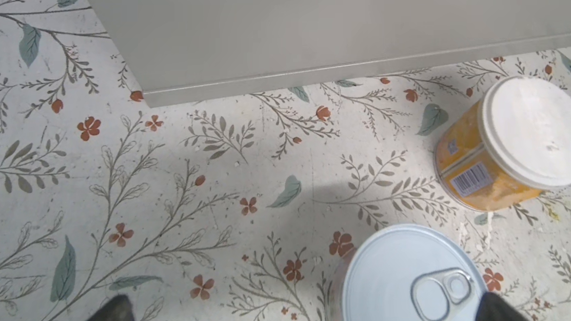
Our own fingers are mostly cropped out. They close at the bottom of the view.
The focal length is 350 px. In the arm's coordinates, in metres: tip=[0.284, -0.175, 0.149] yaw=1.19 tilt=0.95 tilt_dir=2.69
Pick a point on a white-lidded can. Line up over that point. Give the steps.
White-lidded can: pixel (406, 289)
Spot straight below the gripper: (279, 314)
Offset right in the image ~ 0.061 m
Offset up in the image ~ 0.009 m
Image right, in the arm's axes = (cos(yaw), sin(yaw)) = (cos(1.19), sin(1.19)) = (0.372, 0.928)
Image up, in the arm's axes = (-sin(yaw), cos(yaw)) = (-0.928, 0.372)
Move = offset right * image right + offset up * image up = 0.061 * (0.372, 0.928) + 0.009 * (-0.928, 0.372) = (0.014, 0.060) m
New position = tip + move = (0.284, -0.175) + (0.014, 0.060) = (0.298, -0.115) m
Distance to move = sqrt(0.014**2 + 0.060**2) = 0.062 m
Lined up before the move (within 0.02 m)? 0.062 >= 0.02, so no
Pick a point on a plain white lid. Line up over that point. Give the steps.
Plain white lid: pixel (536, 134)
Spot straight below the gripper: (279, 314)
Offset right in the image ~ 0.142 m
Offset up in the image ~ 0.083 m
Image right, in the arm's axes = (cos(yaw), sin(yaw)) = (cos(1.19), sin(1.19)) = (0.372, 0.928)
Image up, in the arm's axes = (-sin(yaw), cos(yaw)) = (-0.928, 0.372)
Move = offset right * image right + offset up * image up = 0.142 * (0.372, 0.928) + 0.083 * (-0.928, 0.372) = (-0.024, 0.163) m
New position = tip + move = (0.284, -0.175) + (-0.024, 0.163) = (0.260, -0.012) m
Distance to move = sqrt((-0.024)**2 + 0.163**2) = 0.165 m
Lined up before the move (within 0.02 m)? 0.165 >= 0.02, so no
